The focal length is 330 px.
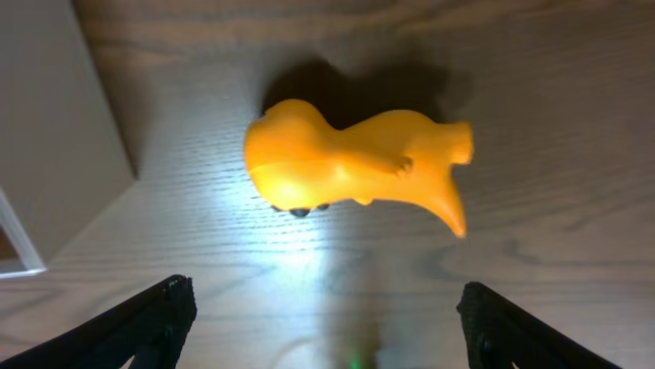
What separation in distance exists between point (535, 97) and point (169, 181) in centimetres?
28.3

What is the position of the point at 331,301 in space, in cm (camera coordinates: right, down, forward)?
(0.6, 11.4, 31.9)

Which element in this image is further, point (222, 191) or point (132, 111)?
point (222, 191)

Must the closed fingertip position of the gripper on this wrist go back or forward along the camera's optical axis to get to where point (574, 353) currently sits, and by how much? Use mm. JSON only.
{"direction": "back", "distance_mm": 34}

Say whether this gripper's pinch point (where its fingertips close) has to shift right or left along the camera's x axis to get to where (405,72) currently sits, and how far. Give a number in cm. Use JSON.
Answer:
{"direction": "right", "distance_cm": 5.7}

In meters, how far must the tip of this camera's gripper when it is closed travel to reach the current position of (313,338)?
0.276

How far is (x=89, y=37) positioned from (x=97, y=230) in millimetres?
151

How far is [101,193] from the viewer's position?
0.687 feet

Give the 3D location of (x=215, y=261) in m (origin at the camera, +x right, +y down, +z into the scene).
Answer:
(-0.096, 0.069, 0.293)

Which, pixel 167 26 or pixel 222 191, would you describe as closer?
pixel 167 26

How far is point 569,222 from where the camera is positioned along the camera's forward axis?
29.2 centimetres

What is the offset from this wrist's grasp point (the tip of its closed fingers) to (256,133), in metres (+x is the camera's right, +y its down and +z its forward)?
(-0.039, -0.064, 0.099)

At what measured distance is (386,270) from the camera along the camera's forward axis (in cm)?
30.6

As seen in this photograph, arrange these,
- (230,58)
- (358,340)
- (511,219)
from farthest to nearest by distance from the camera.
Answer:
(358,340) > (511,219) > (230,58)

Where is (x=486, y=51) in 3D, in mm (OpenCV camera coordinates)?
(111, -90, 226)

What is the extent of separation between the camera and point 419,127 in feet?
0.641

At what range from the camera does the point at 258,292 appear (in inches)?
12.21

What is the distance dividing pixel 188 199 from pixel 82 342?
0.215 meters

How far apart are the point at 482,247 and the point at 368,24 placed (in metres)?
0.215

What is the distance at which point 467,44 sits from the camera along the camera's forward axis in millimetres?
224

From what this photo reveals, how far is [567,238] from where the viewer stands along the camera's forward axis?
29.9cm

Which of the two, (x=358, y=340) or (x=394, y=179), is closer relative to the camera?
(x=394, y=179)

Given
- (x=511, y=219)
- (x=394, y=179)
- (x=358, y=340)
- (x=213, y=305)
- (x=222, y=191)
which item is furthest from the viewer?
(x=358, y=340)

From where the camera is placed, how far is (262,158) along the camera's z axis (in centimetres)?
19.0

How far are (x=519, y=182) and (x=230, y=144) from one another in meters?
0.233

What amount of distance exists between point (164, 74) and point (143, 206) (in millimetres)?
108

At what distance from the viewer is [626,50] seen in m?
0.230
